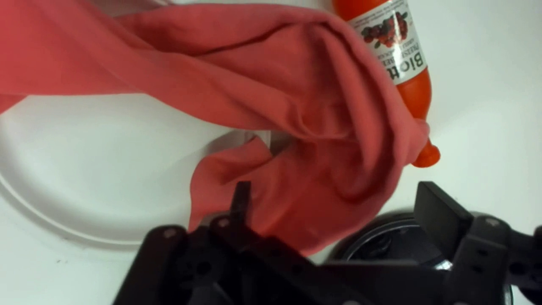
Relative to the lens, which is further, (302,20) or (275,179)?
(275,179)

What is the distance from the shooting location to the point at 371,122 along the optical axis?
4.98 inches

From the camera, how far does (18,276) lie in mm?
225

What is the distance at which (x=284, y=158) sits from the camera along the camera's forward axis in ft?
0.562

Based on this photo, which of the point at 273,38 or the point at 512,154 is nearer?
the point at 273,38

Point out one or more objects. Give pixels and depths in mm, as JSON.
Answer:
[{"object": "black lid", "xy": [394, 241], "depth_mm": 207}, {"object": "red bottle", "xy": [415, 92], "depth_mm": 149}]

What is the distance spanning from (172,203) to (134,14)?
0.371 ft

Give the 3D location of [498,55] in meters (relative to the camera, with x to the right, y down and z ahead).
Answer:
(0.132, -0.057, 0.181)

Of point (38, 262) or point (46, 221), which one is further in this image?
point (38, 262)

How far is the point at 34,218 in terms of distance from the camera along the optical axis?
0.191 metres

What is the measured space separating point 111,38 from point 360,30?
10.9 cm

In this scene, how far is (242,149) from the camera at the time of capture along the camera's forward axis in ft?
0.553

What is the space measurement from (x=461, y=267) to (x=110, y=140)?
184 millimetres

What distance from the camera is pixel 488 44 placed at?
0.585 ft

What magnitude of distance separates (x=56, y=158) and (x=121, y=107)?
0.175ft

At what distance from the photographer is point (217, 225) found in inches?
4.49

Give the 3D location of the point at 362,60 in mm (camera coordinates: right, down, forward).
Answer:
(36, -37, 124)

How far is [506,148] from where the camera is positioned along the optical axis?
20.4cm
